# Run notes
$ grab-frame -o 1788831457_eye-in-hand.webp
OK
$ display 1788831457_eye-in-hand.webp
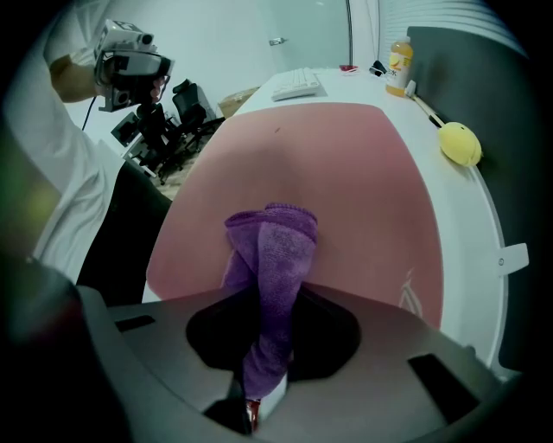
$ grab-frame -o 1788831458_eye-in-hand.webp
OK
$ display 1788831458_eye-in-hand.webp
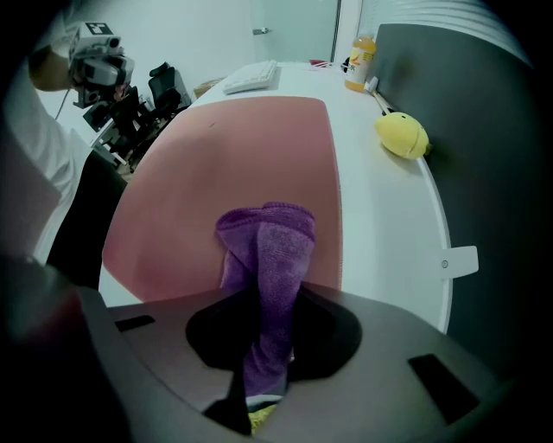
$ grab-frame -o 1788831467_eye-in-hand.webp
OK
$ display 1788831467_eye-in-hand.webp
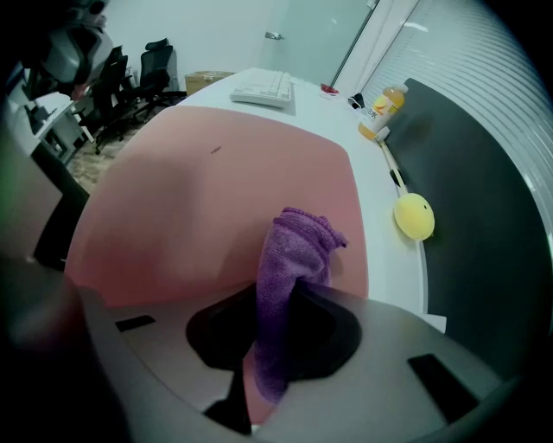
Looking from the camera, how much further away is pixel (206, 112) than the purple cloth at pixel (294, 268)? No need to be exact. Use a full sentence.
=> The distance from the camera to pixel (206, 112) minus the distance to the purple cloth at pixel (294, 268) comes out to 103 millimetres.
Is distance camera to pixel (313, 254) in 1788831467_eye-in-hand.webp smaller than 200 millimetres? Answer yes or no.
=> Yes.
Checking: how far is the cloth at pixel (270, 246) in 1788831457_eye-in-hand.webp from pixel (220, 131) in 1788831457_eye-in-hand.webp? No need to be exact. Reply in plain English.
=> Straight-line distance, the cloth at pixel (270, 246) in 1788831457_eye-in-hand.webp to pixel (220, 131) in 1788831457_eye-in-hand.webp: 332 millimetres.
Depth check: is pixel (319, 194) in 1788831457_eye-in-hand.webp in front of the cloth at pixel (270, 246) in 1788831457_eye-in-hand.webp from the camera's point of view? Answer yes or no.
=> No.
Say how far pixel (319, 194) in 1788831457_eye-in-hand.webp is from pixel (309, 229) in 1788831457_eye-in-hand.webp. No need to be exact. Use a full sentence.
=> The distance separating pixel (319, 194) in 1788831457_eye-in-hand.webp and pixel (309, 229) in 1788831457_eye-in-hand.webp is roughly 63 millimetres.
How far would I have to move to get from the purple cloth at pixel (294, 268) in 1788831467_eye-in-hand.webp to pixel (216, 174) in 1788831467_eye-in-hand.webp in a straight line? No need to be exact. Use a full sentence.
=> In the real scene, the purple cloth at pixel (294, 268) in 1788831467_eye-in-hand.webp and pixel (216, 174) in 1788831467_eye-in-hand.webp are separated by 134 millimetres, point to point.
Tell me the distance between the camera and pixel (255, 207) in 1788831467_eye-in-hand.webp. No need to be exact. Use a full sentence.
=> Pixel (255, 207) in 1788831467_eye-in-hand.webp sits 140 millimetres from the camera.
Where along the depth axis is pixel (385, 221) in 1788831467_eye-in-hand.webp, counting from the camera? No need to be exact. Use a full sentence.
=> The range from the camera to pixel (385, 221) in 1788831467_eye-in-hand.webp is 194 millimetres.
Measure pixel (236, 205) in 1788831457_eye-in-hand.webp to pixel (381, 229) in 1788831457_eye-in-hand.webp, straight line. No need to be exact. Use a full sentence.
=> The Euclidean distance from pixel (236, 205) in 1788831457_eye-in-hand.webp to pixel (381, 229) in 1788831457_eye-in-hand.webp measures 170 millimetres.
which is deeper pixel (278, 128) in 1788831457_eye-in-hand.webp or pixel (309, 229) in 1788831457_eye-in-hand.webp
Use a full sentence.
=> Of the two, pixel (278, 128) in 1788831457_eye-in-hand.webp and pixel (309, 229) in 1788831457_eye-in-hand.webp, the farther is pixel (278, 128) in 1788831457_eye-in-hand.webp.
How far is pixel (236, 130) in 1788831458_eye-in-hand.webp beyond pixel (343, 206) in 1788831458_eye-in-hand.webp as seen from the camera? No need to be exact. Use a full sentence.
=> Subtracting the depth of pixel (343, 206) in 1788831458_eye-in-hand.webp from that of pixel (236, 130) in 1788831458_eye-in-hand.webp gives 57 millimetres.
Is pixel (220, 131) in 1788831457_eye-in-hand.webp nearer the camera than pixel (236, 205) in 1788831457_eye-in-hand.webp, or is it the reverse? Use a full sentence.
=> Looking at pixel (220, 131) in 1788831457_eye-in-hand.webp and pixel (236, 205) in 1788831457_eye-in-hand.webp, what sits nearer the lens is pixel (236, 205) in 1788831457_eye-in-hand.webp.
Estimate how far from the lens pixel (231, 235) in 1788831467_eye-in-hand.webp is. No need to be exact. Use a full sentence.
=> The picture puts pixel (231, 235) in 1788831467_eye-in-hand.webp at a depth of 122 millimetres.
